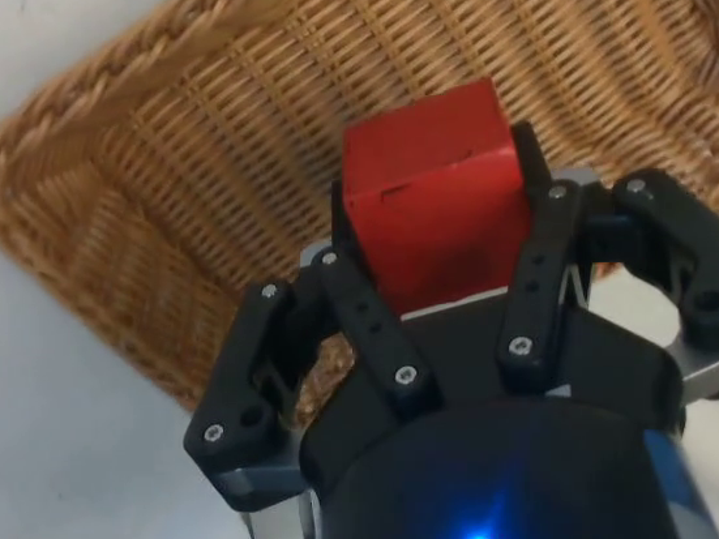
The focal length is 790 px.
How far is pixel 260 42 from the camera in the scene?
313mm

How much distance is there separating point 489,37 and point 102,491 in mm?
333

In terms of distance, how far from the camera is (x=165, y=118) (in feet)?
1.064

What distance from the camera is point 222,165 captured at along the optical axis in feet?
1.113

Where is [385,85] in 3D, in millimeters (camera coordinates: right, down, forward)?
(11, -75, 329)

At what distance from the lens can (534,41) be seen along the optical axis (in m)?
0.326

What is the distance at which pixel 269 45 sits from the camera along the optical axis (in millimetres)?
314

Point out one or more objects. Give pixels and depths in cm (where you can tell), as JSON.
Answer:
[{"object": "woven wicker basket", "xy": [161, 231], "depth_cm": 35.3}, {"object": "red cube", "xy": [436, 192]}]

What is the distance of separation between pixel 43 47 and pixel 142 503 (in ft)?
0.907

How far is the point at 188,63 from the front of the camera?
0.307 meters

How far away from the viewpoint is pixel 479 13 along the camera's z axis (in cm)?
31.7

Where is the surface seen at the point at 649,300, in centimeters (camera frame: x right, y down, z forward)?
(15.2, 1.7, 42.3)

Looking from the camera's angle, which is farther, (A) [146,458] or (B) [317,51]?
(A) [146,458]

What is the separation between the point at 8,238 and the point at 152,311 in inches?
2.64

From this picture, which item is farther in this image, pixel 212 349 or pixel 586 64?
pixel 212 349

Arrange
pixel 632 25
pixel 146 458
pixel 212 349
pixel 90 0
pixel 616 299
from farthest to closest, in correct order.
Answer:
pixel 146 458 → pixel 616 299 → pixel 212 349 → pixel 632 25 → pixel 90 0

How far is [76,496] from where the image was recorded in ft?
1.517

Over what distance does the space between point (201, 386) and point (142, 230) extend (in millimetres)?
73
